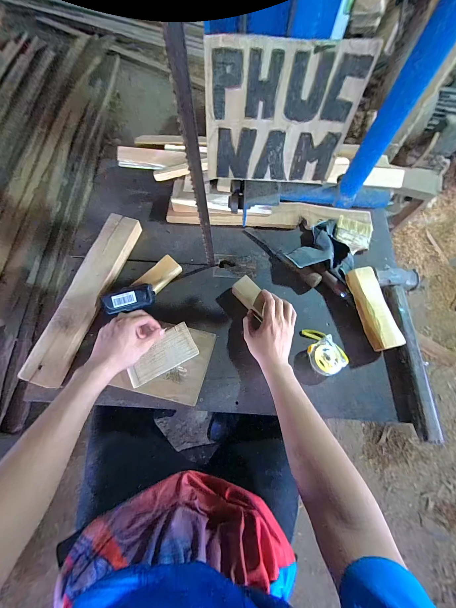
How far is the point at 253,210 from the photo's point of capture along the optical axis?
626 mm

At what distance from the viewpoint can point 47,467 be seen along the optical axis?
0.319 meters

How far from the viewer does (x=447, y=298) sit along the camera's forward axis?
1.436 meters

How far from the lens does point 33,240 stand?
117.2 centimetres

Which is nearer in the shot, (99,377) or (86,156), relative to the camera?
(99,377)

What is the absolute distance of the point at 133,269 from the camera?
57.3cm

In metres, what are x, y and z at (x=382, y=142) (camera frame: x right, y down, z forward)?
(0.186, -0.196, 0.299)

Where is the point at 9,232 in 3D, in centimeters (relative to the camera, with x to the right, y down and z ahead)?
(-97.5, -32.2, 110.5)

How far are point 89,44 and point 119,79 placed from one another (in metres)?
0.214

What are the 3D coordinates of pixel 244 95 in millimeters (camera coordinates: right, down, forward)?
(19, -240, 285)

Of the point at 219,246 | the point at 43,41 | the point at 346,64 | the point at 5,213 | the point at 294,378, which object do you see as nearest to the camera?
the point at 346,64

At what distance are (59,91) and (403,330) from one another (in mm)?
2027

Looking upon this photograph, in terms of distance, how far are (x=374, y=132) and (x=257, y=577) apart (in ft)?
2.052

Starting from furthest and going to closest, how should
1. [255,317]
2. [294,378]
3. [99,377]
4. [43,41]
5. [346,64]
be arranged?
[43,41], [255,317], [294,378], [99,377], [346,64]

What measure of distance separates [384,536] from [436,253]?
1.807 metres

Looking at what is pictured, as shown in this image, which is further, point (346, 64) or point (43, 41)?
point (43, 41)

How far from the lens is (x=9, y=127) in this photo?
46.67 inches

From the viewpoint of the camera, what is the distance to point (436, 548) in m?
1.010

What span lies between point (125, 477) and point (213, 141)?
25.12 inches

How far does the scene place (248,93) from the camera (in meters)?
0.284

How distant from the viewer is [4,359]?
3.444ft

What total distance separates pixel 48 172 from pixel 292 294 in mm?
1441

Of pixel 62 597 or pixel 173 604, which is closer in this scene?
pixel 173 604
